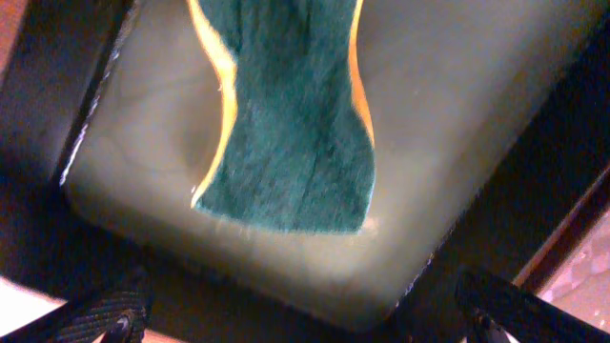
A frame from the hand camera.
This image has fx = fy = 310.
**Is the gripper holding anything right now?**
No, nothing can be seen held between the dark finger tips at the bottom corners.

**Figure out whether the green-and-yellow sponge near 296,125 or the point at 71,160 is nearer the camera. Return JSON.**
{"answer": "green-and-yellow sponge near 296,125"}

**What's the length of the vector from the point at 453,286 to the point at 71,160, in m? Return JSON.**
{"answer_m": 0.184}

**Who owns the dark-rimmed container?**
The photo can't show who owns it.

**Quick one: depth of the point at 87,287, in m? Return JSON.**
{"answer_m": 0.118}

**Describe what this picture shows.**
A blurry close-up looks down at a dark green item with yellow-orange edges lying on a greyish surface with raised black sides, with dark gripper tips at the bottom corners.

